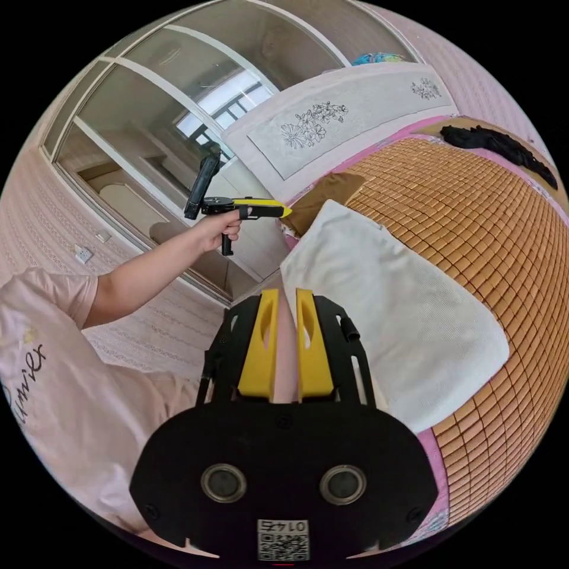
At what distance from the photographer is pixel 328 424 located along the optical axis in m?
0.042

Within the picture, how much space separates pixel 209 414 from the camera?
0.143ft

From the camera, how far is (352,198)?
46.4 cm

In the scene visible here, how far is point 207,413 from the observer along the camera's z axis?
0.044 m

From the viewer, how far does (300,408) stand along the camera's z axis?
0.047 metres
